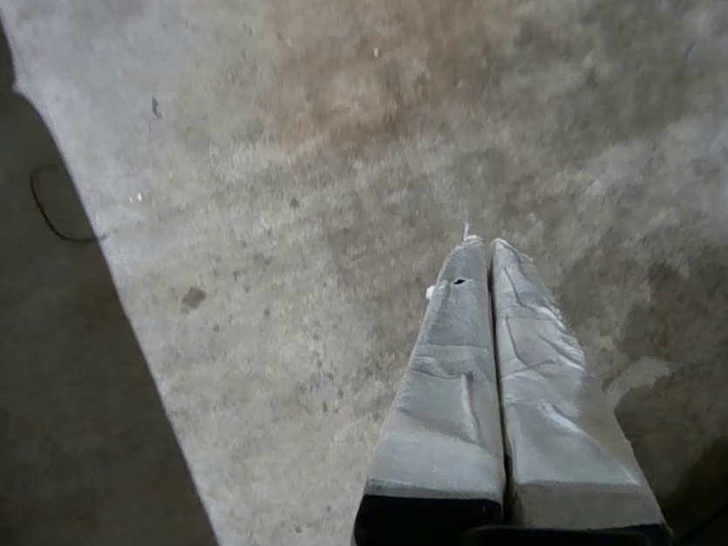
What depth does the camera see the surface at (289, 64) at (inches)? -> 22.4 inches
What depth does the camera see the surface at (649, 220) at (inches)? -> 20.8 inches
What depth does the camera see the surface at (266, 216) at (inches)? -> 22.6 inches
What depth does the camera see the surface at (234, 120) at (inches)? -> 22.7 inches
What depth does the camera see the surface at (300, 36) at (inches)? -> 22.4 inches
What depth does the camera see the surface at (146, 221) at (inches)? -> 23.3 inches
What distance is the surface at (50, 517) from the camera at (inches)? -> 23.9 inches
